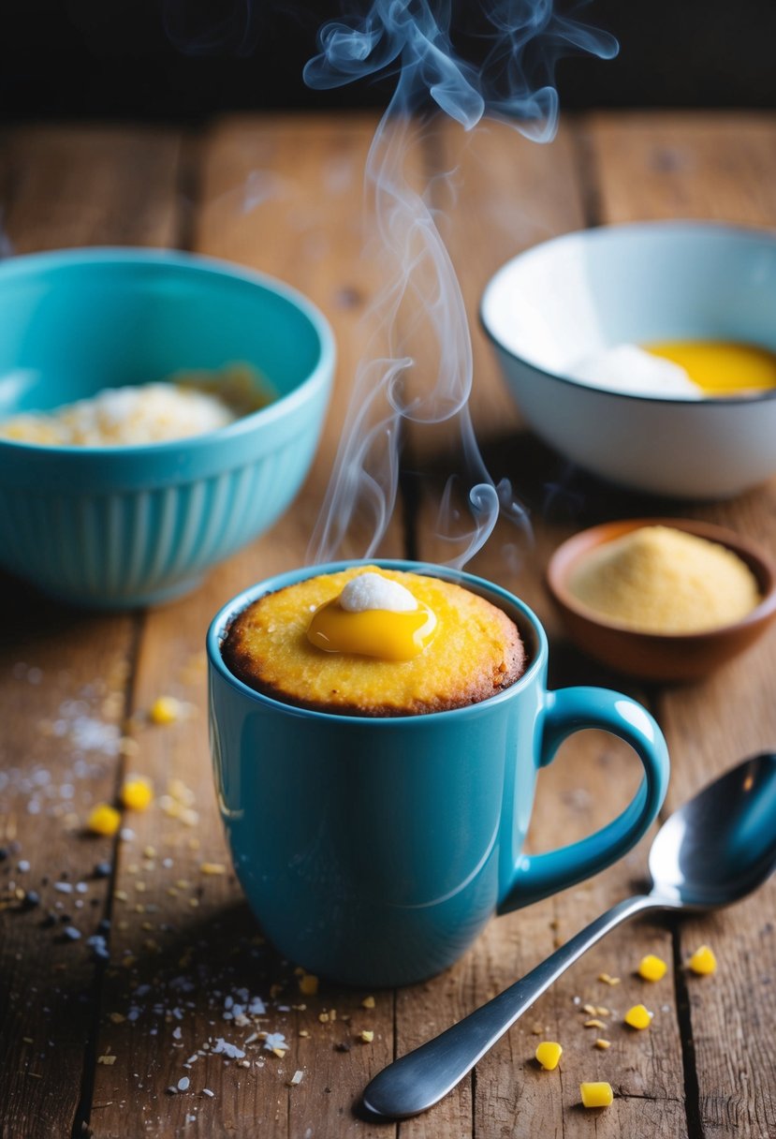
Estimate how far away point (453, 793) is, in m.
0.766
